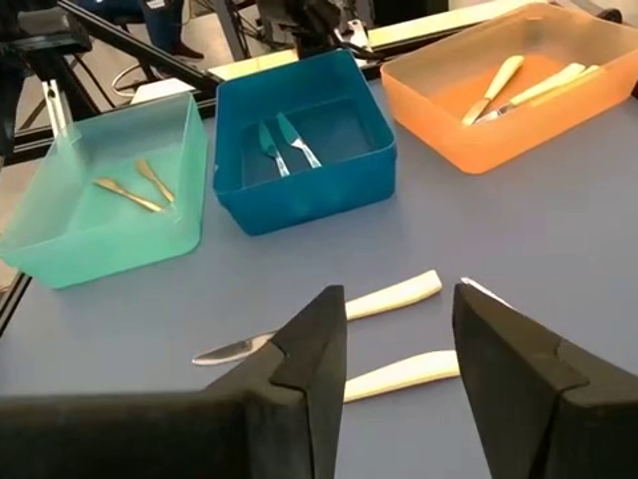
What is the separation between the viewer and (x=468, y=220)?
1.329 feet

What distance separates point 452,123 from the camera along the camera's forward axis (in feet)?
1.367

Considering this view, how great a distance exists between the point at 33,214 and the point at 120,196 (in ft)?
0.333

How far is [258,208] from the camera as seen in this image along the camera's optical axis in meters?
0.432

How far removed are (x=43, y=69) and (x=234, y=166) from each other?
32.5 centimetres

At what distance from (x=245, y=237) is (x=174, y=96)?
26.9 cm

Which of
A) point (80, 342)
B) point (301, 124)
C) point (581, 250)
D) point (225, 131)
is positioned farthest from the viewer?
point (301, 124)

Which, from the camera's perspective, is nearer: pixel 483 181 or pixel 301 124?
pixel 483 181

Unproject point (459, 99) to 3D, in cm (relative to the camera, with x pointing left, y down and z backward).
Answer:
(-18.3, -18.2, -54.9)

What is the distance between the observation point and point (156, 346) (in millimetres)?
394

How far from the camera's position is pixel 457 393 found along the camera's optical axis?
29.6 cm

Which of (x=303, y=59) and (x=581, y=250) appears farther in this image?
(x=303, y=59)

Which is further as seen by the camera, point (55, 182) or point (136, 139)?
point (136, 139)

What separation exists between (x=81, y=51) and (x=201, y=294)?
0.241 m

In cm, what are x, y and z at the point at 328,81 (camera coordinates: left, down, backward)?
(-1.5, -21.6, -59.4)

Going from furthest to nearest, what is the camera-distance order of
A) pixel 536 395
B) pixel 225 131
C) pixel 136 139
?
1. pixel 136 139
2. pixel 225 131
3. pixel 536 395

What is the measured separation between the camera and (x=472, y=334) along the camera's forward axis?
87mm

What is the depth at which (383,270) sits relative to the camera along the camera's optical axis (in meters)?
0.389

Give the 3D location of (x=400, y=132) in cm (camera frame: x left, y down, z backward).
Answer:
(-10.3, -13.4, -53.5)

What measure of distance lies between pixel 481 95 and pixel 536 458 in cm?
55.7

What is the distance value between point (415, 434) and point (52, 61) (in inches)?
25.84

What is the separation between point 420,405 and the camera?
0.975 feet

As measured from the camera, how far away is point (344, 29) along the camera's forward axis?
66.6 centimetres
